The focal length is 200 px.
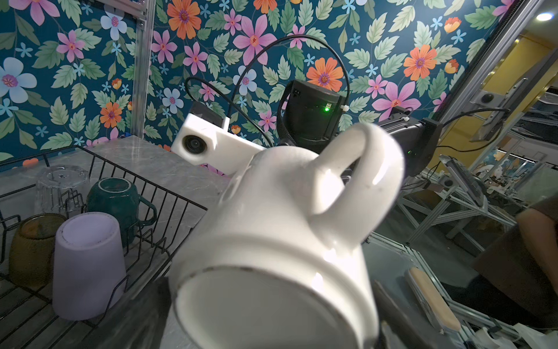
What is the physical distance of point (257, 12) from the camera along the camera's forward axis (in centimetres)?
61.0

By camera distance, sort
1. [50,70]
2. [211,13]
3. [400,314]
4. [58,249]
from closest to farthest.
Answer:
[400,314] → [58,249] → [50,70] → [211,13]

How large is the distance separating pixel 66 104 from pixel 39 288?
48.7 centimetres

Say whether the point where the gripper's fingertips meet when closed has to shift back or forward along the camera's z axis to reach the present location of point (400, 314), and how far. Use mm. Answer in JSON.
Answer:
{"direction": "back", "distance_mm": 25}

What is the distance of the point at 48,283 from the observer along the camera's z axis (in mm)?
294

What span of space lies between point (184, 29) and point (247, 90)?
10.93 inches

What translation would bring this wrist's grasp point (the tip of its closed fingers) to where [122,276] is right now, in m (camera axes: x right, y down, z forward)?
(-0.226, 0.094, 0.209)

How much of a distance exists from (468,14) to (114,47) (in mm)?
1036

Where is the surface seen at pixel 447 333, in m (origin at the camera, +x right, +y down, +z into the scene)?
(0.474, 0.383, 0.510)

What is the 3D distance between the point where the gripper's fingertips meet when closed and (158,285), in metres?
0.049

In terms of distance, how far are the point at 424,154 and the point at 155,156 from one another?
0.771 meters

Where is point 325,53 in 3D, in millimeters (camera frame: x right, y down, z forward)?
(183, -369, 620)

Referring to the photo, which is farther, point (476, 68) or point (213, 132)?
point (476, 68)

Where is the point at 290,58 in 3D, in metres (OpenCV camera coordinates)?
(0.075, -0.365, 0.643)

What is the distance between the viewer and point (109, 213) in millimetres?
330

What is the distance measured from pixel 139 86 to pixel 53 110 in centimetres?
28.4

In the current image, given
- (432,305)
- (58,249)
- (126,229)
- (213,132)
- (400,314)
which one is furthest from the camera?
(432,305)

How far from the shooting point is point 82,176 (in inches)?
14.59

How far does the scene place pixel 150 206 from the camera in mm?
408

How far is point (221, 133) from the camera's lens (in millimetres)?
181

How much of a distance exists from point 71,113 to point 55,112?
41 mm

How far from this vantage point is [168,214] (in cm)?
52.2

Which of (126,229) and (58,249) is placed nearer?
(58,249)

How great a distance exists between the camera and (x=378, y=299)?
0.080 metres

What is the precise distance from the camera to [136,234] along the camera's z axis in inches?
17.35

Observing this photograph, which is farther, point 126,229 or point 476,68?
point 476,68

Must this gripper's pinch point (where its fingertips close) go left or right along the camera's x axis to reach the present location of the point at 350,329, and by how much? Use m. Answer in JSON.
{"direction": "right", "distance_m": 0.027}
